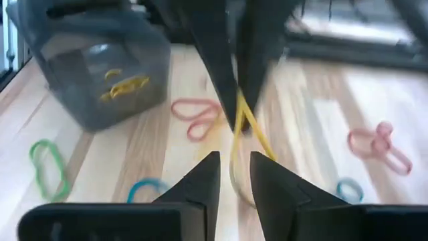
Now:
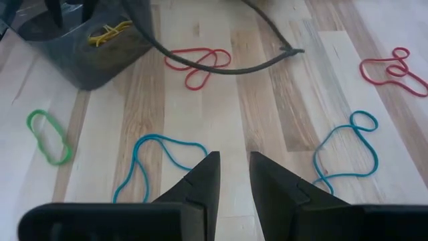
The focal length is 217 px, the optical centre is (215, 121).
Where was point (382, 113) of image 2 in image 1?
[367, 187]
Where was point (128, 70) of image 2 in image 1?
[136, 113]
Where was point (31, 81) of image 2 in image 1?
[42, 111]
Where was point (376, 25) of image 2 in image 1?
[364, 100]
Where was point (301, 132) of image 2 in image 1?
hidden
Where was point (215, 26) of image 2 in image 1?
hidden
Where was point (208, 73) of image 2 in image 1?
[210, 127]
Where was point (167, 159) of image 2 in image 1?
hidden
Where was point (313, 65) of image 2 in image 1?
[307, 131]
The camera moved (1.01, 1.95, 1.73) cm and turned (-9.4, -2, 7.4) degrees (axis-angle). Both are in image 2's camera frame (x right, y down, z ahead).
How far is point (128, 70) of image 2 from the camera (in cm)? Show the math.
Same point in image 1: (136, 113)
Lens distortion: small
Corrected for the turn = (136, 113) rotated by (9.4, 2, -7.4) degrees = (141, 87)
Parallax in y = 87 - 70 = 17 px
Pixels from centre = 87 - 121 = -34 px
Depth = (focal length × move down - pixels from centre × move ahead) / parallax = (217 × 1.95 - (-34) × 1.73) / 17 = (423.15 - (-58.82)) / 17 = 481.97 / 17 = 28.4 cm
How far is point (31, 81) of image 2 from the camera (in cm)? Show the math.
Same point in image 1: (42, 111)
Lens distortion: small
Corrected for the turn = (42, 111) rotated by (9.4, 2, -7.4) degrees = (50, 97)
Parallax in x = 50 - 31 = 19 px
Pixels from centre = 50 - 215 = -165 px
Depth = (focal length × move right - pixels from centre × move ahead) / parallax = (217 × 1.01 - (-165) × 1.73) / 19 = (219.17 - (-285.45)) / 19 = 504.62 / 19 = 26.6 cm
